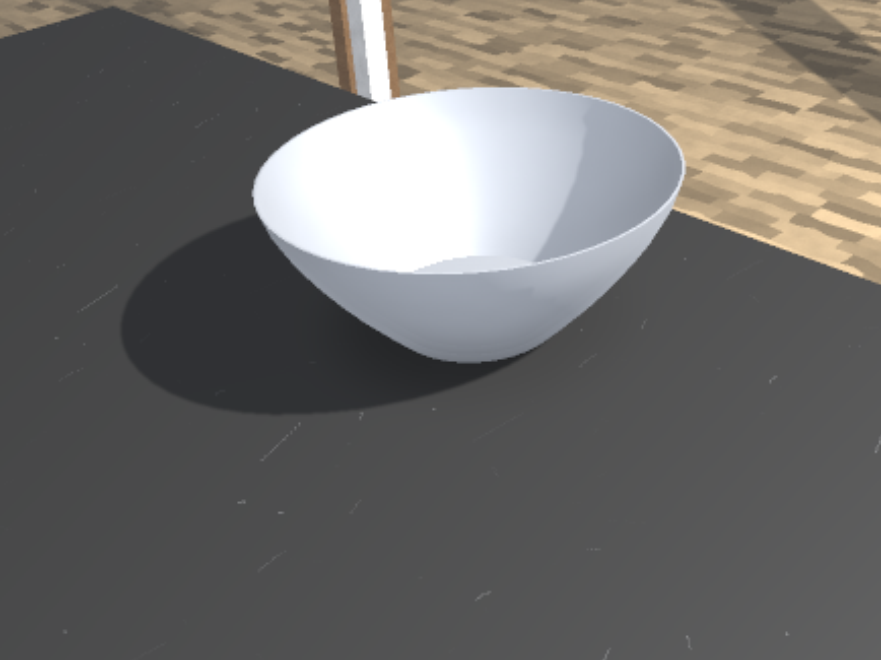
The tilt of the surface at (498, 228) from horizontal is 48 deg.
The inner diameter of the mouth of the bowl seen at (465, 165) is 9.6 inches.
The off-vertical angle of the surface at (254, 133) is 90 deg.
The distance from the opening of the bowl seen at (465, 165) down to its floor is 3.7 inches.
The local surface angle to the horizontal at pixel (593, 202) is 53 deg.
